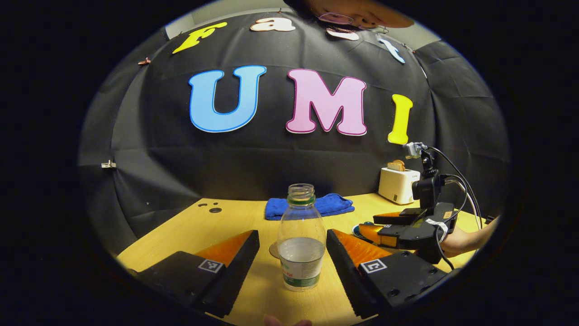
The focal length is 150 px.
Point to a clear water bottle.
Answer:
[301, 239]

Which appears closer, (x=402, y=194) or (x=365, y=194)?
(x=402, y=194)

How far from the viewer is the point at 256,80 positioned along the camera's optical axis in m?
0.459

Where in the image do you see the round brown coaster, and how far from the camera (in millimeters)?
(272, 250), 306 millimeters

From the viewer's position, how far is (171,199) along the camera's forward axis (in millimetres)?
554

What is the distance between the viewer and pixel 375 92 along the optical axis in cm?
53.7

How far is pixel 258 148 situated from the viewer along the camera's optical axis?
0.543 meters

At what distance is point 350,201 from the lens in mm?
530

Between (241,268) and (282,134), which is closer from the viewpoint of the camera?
(241,268)

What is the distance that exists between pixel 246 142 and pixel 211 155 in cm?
16.1

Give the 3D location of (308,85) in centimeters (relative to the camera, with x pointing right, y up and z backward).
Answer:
(6.0, 35.4, -49.2)

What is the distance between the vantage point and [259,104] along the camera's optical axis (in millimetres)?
494

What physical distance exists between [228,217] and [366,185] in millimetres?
651

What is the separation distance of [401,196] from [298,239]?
617 mm

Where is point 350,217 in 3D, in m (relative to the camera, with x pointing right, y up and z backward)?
(0.206, -0.206, -0.465)

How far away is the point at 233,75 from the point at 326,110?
1.346ft

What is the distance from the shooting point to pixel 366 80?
20.26 inches

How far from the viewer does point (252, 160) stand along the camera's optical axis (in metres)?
0.555

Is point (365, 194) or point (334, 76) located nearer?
point (334, 76)
